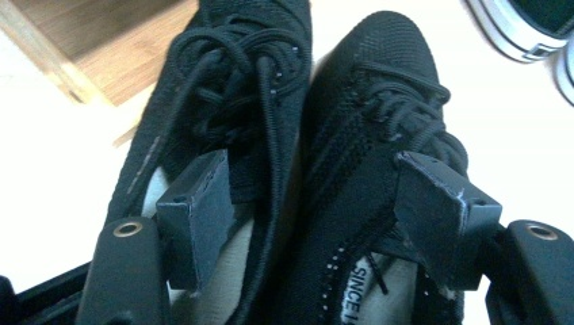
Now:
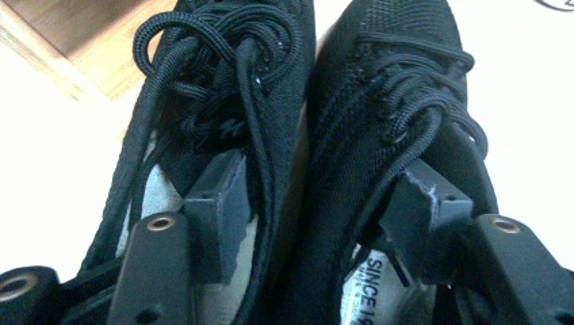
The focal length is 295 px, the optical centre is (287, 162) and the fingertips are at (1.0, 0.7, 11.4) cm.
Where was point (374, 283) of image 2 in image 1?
[358, 289]
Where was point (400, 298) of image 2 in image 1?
[382, 304]
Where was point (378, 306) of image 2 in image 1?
[362, 311]
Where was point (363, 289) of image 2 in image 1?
[348, 294]
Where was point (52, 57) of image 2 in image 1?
[58, 60]
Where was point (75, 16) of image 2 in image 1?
[84, 25]
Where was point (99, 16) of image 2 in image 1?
[108, 27]
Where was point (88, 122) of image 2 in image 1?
[88, 125]
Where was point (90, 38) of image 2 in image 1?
[97, 46]
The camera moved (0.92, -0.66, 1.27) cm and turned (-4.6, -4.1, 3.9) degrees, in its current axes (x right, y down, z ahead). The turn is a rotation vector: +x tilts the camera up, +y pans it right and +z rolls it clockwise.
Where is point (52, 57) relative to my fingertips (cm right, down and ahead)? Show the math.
Match in image 1: (58, 60)
Lens distortion: small
Corrected for the turn = (58, 60) rotated by (4.6, 4.1, -3.9) degrees = (77, 54)
Parallax in x = 77 - 52 = 25 px
Pixels from centre = 77 - 287 = -210 px
Depth = (focal length × move right - pixels from centre × move ahead) / parallax = (295 × 0.92 - (-210) × 1.27) / 25 = (271.4 - (-266.7)) / 25 = 538.1 / 25 = 21.5 cm
Right of the camera ≈ -17.3 cm
Down from the camera ≈ -7.8 cm
From the fingertips = (right, down, depth) - fingertips = (-17.3, -7.8, 21.5) - (1.0, 0.7, 11.4) = (-18.3, -8.5, 10.1) cm
Between the fingers? no
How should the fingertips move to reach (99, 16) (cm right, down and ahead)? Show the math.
Match in image 1: (108, 27)
Lens distortion: small
Corrected for the turn = (108, 27) rotated by (4.6, 4.1, -3.9) degrees = (120, 16)
Parallax in x = 120 - 99 = 21 px
Pixels from centre = 120 - 287 = -167 px
Depth = (focal length × move right - pixels from centre × move ahead) / parallax = (295 × 0.92 - (-167) × 1.27) / 21 = (271.4 - (-212.09)) / 21 = 483.49 / 21 = 23.0 cm
Right of the camera ≈ -14.8 cm
Down from the camera ≈ -11.5 cm
From the fingertips = (right, down, depth) - fingertips = (-14.8, -11.5, 23.0) - (1.0, 0.7, 11.4) = (-15.8, -12.2, 11.6) cm
Between the fingers? no
